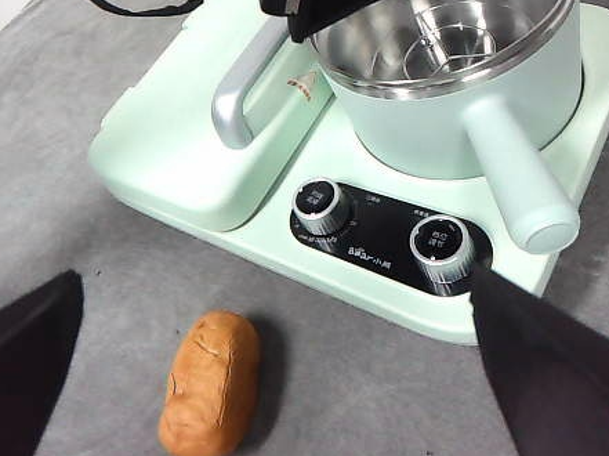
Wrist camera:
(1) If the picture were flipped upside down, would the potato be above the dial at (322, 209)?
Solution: Yes
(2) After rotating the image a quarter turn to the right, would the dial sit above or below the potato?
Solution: Below
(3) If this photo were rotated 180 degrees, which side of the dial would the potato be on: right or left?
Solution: Right
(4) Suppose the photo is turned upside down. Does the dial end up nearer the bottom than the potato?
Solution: Yes
